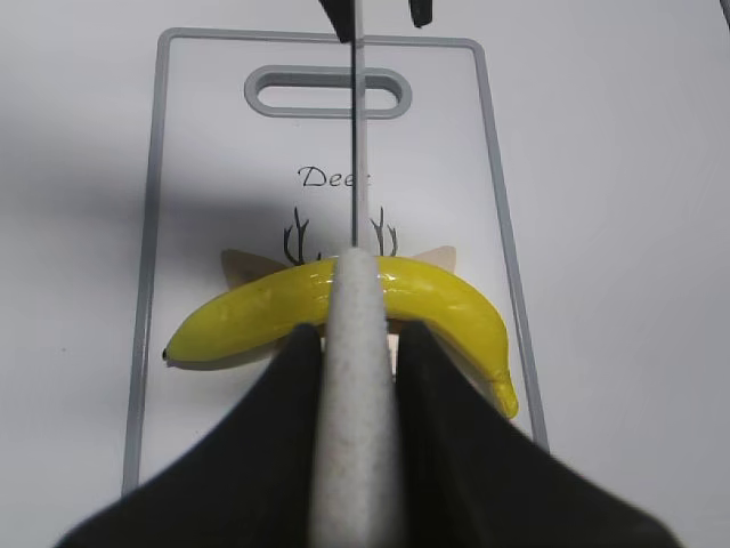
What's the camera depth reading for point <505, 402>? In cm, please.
28.8 cm
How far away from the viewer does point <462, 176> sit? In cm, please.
35.1 cm
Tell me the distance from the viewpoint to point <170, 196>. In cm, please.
33.2 cm
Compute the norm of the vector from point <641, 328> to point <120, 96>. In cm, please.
34.7 cm
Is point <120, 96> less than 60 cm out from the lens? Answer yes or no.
Yes
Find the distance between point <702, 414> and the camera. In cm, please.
31.8 cm
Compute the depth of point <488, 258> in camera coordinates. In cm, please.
33.5 cm
